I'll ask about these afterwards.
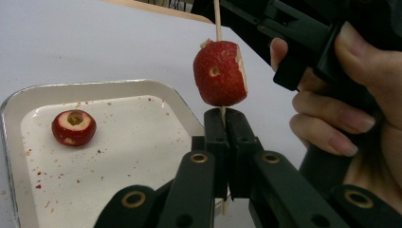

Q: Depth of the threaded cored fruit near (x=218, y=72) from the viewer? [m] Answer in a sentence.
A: From the lens, the threaded cored fruit near (x=218, y=72) is about 0.076 m away.
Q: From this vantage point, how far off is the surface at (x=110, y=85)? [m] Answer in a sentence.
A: From the lens, the surface at (x=110, y=85) is about 0.204 m away.
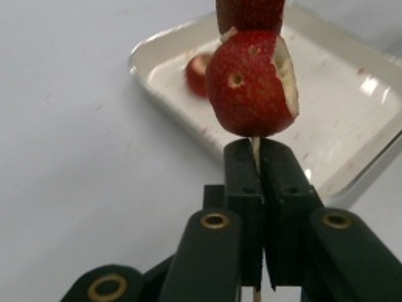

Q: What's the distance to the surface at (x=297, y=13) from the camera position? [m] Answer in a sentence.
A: From the lens, the surface at (x=297, y=13) is about 0.259 m away.
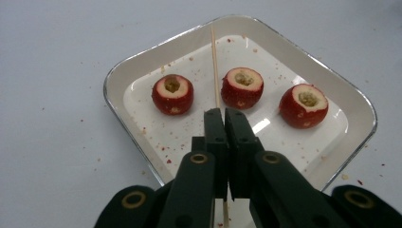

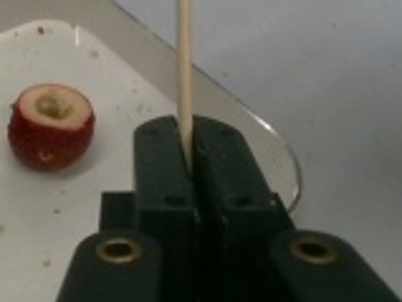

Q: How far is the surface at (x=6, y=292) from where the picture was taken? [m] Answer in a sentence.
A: Relative to the camera, the surface at (x=6, y=292) sits at a depth of 0.158 m.
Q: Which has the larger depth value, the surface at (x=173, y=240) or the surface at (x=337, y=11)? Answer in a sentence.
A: Ranking the surface at (x=173, y=240) and the surface at (x=337, y=11) by depth, the farther comes out as the surface at (x=337, y=11).
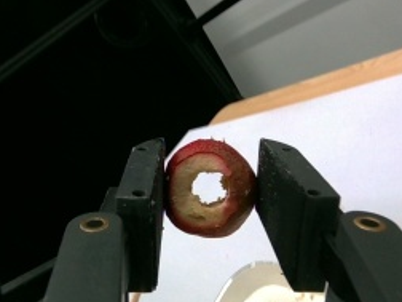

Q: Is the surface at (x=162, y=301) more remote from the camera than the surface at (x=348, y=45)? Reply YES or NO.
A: NO
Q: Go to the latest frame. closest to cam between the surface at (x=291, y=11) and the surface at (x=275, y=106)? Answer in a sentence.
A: The surface at (x=291, y=11) and the surface at (x=275, y=106) differ in depth, and the closer of them is the surface at (x=275, y=106).
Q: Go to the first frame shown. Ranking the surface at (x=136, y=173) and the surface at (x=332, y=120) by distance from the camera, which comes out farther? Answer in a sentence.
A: Measured from the camera, the farther of the surface at (x=136, y=173) and the surface at (x=332, y=120) is the surface at (x=136, y=173).
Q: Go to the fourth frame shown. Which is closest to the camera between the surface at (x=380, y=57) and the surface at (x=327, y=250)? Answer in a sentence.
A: Of the two, the surface at (x=380, y=57) and the surface at (x=327, y=250), the one nearest the camera is the surface at (x=327, y=250).
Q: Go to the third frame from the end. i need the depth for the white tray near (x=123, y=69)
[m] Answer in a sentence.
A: Looking through the camera, the white tray near (x=123, y=69) is about 0.155 m away.
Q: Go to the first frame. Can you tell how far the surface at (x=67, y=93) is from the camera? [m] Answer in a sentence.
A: From the look of it, the surface at (x=67, y=93) is 0.182 m from the camera.
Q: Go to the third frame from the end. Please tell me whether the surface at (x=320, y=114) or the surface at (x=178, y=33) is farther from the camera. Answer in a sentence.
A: Of the surface at (x=320, y=114) and the surface at (x=178, y=33), the one with the larger depth is the surface at (x=178, y=33).
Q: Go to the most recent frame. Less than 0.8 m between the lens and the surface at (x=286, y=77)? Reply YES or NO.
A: NO
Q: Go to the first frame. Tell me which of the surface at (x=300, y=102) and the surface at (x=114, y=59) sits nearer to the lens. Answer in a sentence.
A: Between the surface at (x=114, y=59) and the surface at (x=300, y=102), the nearer to the camera turns out to be the surface at (x=300, y=102).
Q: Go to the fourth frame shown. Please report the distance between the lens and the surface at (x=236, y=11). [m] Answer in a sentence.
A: The picture puts the surface at (x=236, y=11) at a depth of 0.302 m.
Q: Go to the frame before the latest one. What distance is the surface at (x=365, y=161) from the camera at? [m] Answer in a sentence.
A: The range from the camera to the surface at (x=365, y=161) is 0.252 m.
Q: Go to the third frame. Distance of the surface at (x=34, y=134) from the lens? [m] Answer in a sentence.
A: The scene depth at the surface at (x=34, y=134) is 0.139 m.
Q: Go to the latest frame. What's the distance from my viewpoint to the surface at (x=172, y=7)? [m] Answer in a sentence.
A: From the look of it, the surface at (x=172, y=7) is 1.520 m from the camera.
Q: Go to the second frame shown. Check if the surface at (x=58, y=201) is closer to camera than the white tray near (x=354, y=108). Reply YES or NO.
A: YES
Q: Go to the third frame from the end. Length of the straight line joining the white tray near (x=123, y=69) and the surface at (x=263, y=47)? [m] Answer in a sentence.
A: The actual distance between the white tray near (x=123, y=69) and the surface at (x=263, y=47) is close to 0.126 m.
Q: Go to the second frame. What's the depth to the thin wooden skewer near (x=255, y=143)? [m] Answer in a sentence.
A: The z-distance from the camera to the thin wooden skewer near (x=255, y=143) is 0.090 m.
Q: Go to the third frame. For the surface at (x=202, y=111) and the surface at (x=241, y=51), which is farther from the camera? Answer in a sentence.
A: Between the surface at (x=241, y=51) and the surface at (x=202, y=111), the one that lies farther from the camera is the surface at (x=241, y=51).
